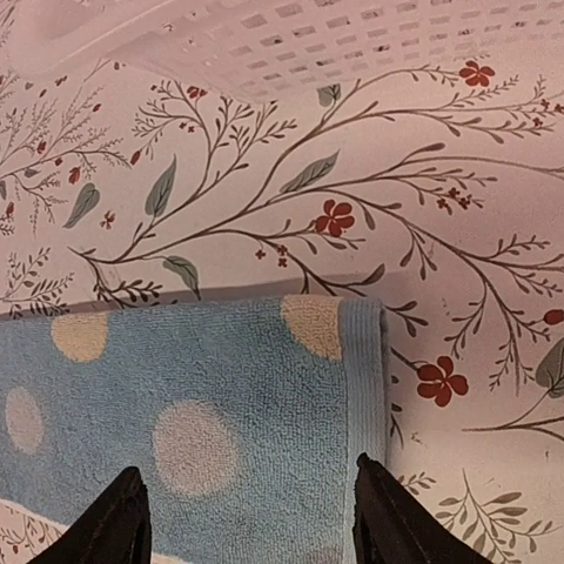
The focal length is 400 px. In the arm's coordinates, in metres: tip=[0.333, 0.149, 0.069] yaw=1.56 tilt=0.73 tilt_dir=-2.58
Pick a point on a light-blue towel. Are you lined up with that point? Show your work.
Light-blue towel: at (246, 405)
Spot straight below the gripper: (313, 437)
Gap right in the image ≈ -0.027 m
Gap up in the image ≈ 0.012 m
Image right, in the arm's axes = (cos(yaw), sin(yaw)) = (cos(1.56), sin(1.56)) = (0.011, 1.000)
Image up, in the arm's axes = (-sin(yaw), cos(yaw)) = (-1.000, 0.011)
Move = gap right × image right + gap up × image up = -0.027 × (0.011, 1.000) + 0.012 × (-1.000, 0.011) = (-0.012, -0.027) m
New position = tip + move = (0.333, 0.149) + (-0.012, -0.027) = (0.321, 0.122) m
Length of the move = √((-0.012)² + (-0.027)²) = 0.030 m
Lined up (within 0.02 m)? 0.030 ≥ 0.02, so no
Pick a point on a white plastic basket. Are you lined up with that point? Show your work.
White plastic basket: at (256, 49)
Spot straight below the gripper: (313, 437)
Gap right in the image ≈ 0.003 m
Gap up in the image ≈ 0.129 m
Image right, in the arm's axes = (cos(yaw), sin(yaw)) = (cos(1.56), sin(1.56)) = (0.011, 1.000)
Image up, in the arm's axes = (-sin(yaw), cos(yaw)) = (-1.000, 0.011)
Move = gap right × image right + gap up × image up = 0.003 × (0.011, 1.000) + 0.129 × (-1.000, 0.011) = (-0.129, 0.004) m
New position = tip + move = (0.333, 0.149) + (-0.129, 0.004) = (0.204, 0.153) m
Length of the move = √((-0.129)² + 0.004²) = 0.129 m
Lined up (within 0.02 m)? 0.129 ≥ 0.02, so no
